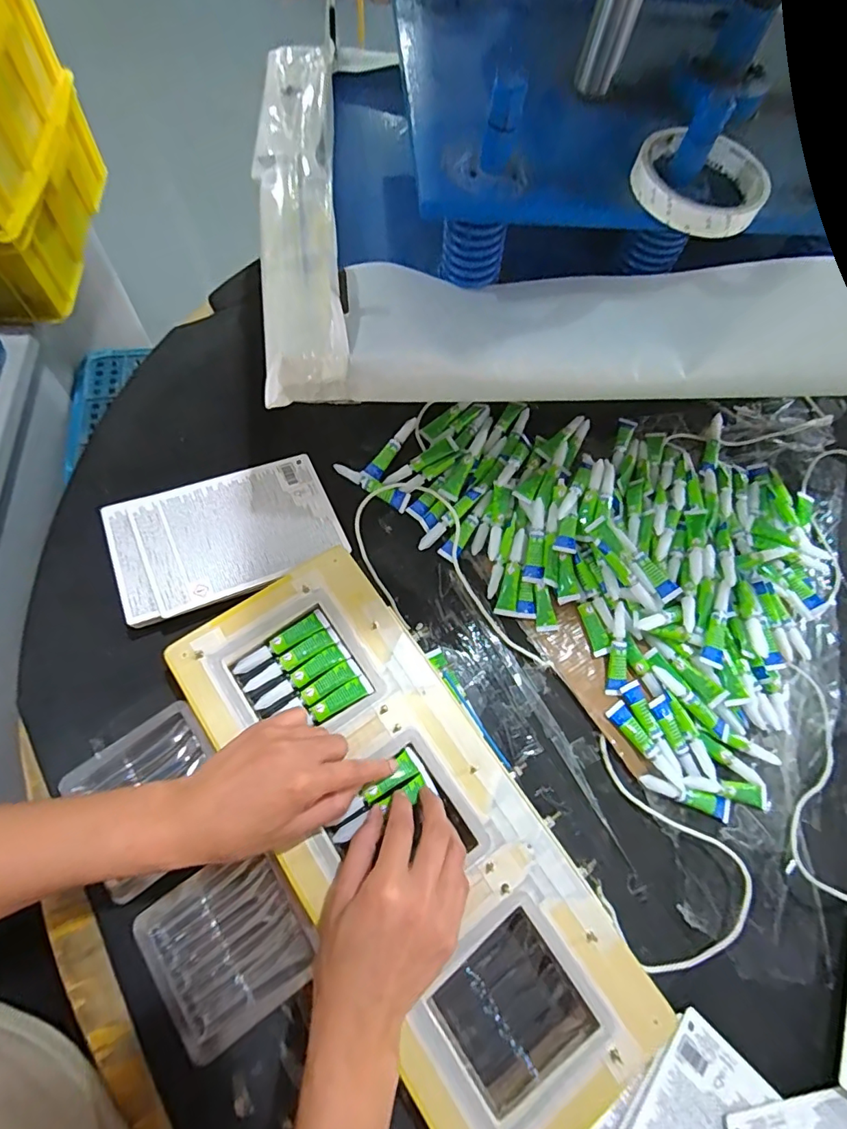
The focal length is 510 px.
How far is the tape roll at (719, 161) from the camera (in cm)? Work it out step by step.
Edges: (629, 182), (771, 182)
Real size: about 9.8 cm
Size in pixels = 771 - 629 = 142 px
Distance = focal length * real size / size in pixels = 510 * 9.8 / 142 = 35.2 cm
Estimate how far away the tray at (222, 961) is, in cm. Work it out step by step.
Edges: (191, 876), (263, 1020)
Real size: about 11.5 cm
Size in pixels = sqrt((263 - 191)^2 + (1020 - 876)^2) = 161 px
Distance = focal length * real size / size in pixels = 510 * 11.5 / 161 = 36.4 cm
